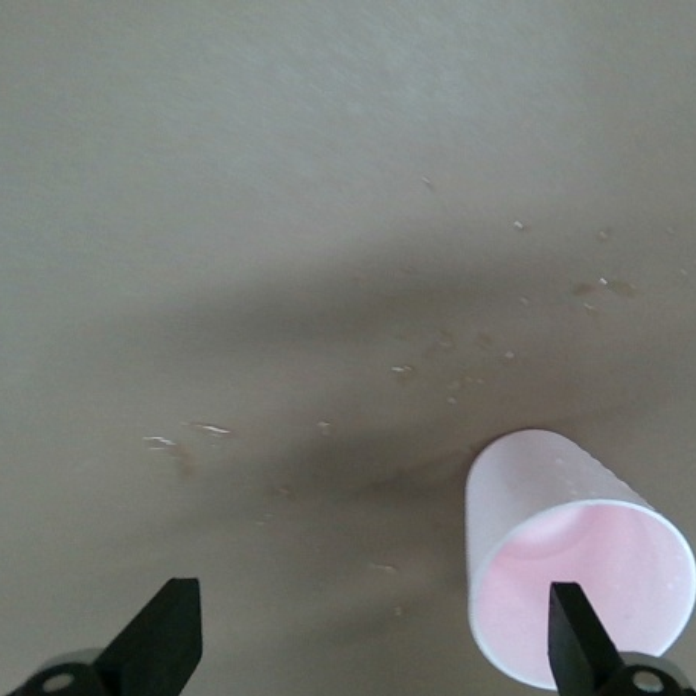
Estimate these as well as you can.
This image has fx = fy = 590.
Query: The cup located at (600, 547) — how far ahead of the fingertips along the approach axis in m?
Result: 0.081 m
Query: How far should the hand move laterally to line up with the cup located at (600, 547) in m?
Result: right 0.088 m
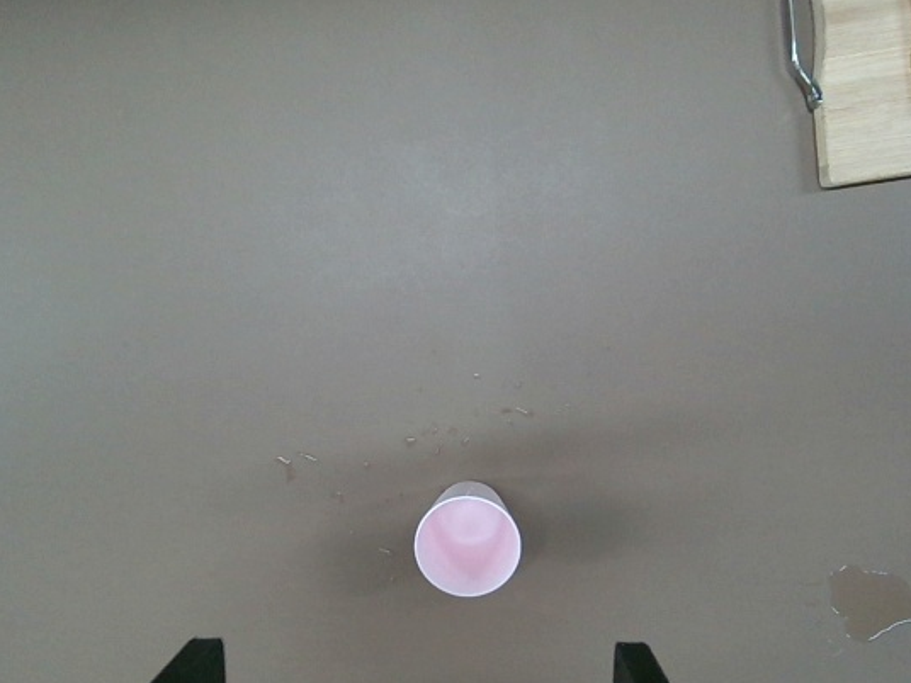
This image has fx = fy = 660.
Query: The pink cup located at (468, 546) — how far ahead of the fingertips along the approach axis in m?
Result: 0.379 m
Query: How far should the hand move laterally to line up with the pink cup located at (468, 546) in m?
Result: right 0.013 m
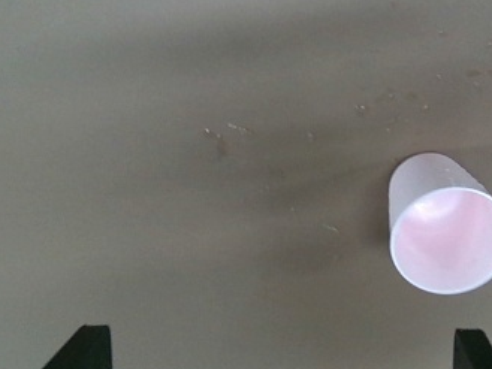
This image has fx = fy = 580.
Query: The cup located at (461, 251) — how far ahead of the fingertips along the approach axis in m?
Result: 0.230 m
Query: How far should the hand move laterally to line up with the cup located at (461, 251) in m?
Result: right 0.106 m
